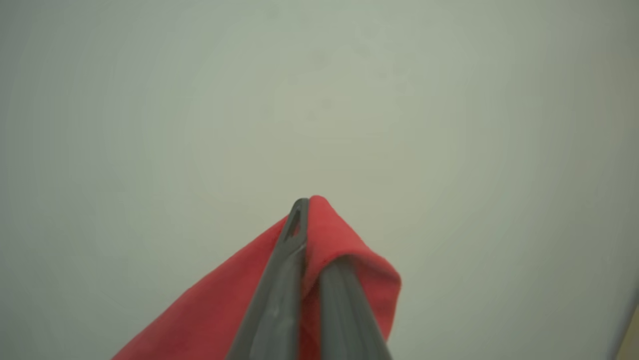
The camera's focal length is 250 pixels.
The surface at <427, 339> lies at a distance from the surface at <551, 117> of about 61.2 cm.
The distance between the lens and the surface at <217, 227> is 56.4 cm.
Relative to the camera, the surface at <427, 339> sits at a depth of 62.6 cm.
